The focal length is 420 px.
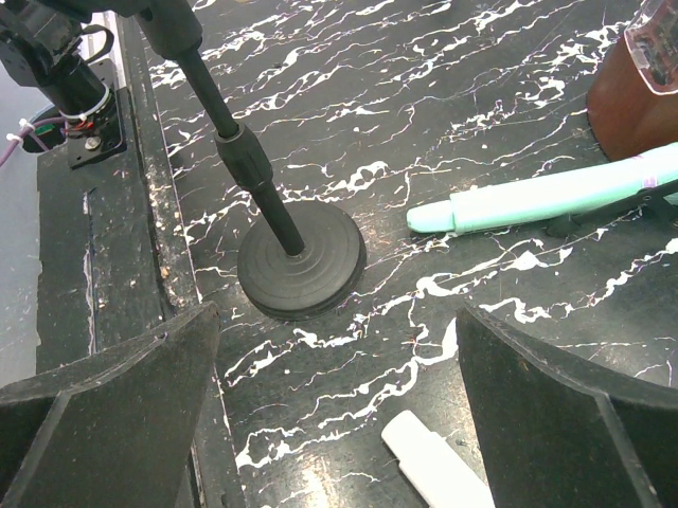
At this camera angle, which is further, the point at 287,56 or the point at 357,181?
the point at 287,56

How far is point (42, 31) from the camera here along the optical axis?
16.52 inches

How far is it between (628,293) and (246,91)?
0.433 m

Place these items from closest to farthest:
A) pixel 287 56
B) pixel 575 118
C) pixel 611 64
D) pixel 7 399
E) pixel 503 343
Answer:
pixel 7 399
pixel 503 343
pixel 611 64
pixel 575 118
pixel 287 56

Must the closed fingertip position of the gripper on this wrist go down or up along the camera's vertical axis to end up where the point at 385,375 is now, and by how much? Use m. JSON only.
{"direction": "down", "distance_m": 0.064}

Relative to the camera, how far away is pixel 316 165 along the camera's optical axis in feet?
1.340

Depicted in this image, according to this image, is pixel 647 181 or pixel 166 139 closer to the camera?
pixel 647 181

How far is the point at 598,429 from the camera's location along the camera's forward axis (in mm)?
67

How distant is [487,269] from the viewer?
1.049ft

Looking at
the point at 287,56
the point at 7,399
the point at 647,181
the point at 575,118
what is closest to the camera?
the point at 7,399

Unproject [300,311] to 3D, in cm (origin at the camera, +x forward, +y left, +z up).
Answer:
(32.1, 3.0, -4.1)

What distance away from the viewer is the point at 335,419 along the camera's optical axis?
289 mm

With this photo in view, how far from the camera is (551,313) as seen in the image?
0.965 feet

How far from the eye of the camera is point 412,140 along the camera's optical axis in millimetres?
400

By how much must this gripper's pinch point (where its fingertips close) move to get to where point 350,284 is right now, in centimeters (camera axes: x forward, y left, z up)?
(18.3, -1.0, -0.1)

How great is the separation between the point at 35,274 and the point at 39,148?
0.201m

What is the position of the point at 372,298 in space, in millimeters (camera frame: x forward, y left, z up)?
(327, -26, -32)

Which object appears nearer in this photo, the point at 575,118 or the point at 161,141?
the point at 575,118

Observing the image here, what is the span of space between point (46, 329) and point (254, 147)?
29.0 cm

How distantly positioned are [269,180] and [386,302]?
131 millimetres

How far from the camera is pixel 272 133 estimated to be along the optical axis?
444mm

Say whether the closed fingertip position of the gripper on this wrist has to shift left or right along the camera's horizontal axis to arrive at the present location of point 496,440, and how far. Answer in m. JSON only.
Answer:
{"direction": "right", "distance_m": 0.043}

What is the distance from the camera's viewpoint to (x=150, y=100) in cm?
52.5

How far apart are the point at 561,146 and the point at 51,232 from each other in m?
0.513

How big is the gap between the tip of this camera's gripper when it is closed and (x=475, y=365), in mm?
50

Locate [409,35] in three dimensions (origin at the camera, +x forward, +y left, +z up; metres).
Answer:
(0.480, -0.081, 0.259)

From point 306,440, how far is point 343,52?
0.422 meters
